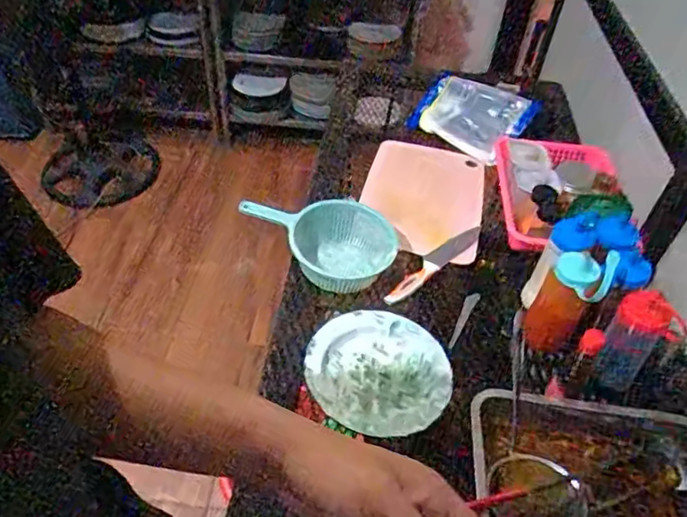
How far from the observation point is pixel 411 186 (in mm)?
1358

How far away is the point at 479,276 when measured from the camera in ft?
3.16

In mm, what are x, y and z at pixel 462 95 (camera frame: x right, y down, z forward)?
(272, -374, 1257)

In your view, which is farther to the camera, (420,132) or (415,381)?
(420,132)

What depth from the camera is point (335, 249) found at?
99.2 cm

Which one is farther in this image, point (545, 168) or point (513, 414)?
point (545, 168)

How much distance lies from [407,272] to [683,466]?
470 mm

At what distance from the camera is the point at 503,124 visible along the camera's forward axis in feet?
4.08

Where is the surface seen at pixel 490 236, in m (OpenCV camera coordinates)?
(0.265, -0.041, 1.003)

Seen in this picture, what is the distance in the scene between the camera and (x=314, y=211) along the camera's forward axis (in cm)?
97.1

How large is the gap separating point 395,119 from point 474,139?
0.864 feet

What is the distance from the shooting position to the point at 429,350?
0.86 metres

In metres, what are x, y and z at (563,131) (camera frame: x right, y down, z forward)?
(0.515, -0.299, 1.303)

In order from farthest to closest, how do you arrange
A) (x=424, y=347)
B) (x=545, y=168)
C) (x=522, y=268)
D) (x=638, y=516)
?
1. (x=545, y=168)
2. (x=522, y=268)
3. (x=424, y=347)
4. (x=638, y=516)

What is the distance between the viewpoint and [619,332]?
2.439ft

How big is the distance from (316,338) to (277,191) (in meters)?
0.63

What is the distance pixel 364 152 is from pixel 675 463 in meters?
0.82

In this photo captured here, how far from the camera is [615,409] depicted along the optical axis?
760 millimetres

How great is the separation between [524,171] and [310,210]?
17.40 inches

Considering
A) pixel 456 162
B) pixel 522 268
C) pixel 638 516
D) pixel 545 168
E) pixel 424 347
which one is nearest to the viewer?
pixel 638 516

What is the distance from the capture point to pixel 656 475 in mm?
730

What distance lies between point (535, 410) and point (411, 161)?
69.0 centimetres

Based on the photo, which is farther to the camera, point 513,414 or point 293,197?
point 293,197
